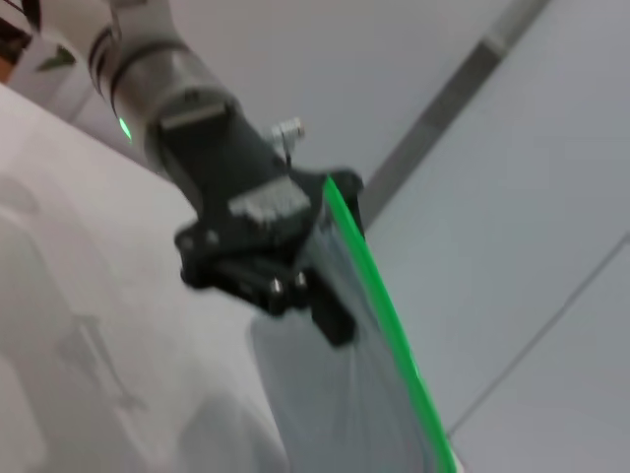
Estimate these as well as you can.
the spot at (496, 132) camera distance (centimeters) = 82.8
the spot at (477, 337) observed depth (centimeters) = 71.4
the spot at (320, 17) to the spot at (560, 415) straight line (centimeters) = 52.4
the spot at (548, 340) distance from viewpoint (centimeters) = 64.3
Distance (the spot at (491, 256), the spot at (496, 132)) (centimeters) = 19.0
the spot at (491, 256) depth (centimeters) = 74.7
